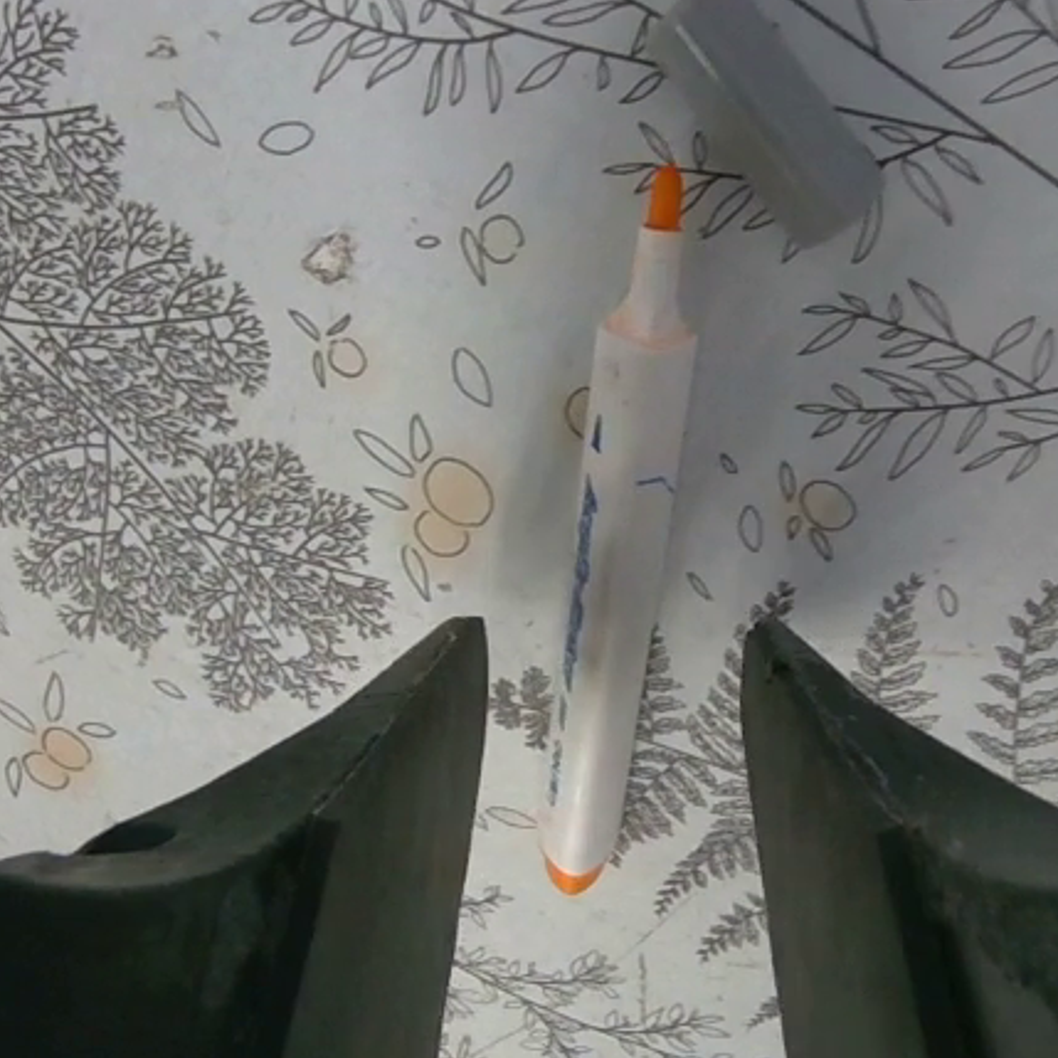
What length does the grey cap have? Answer in cm. A rough figure will do. Number only. 3
Camera-to-grey cap range? Answer in cm. A rough figure will do. Number only. 12
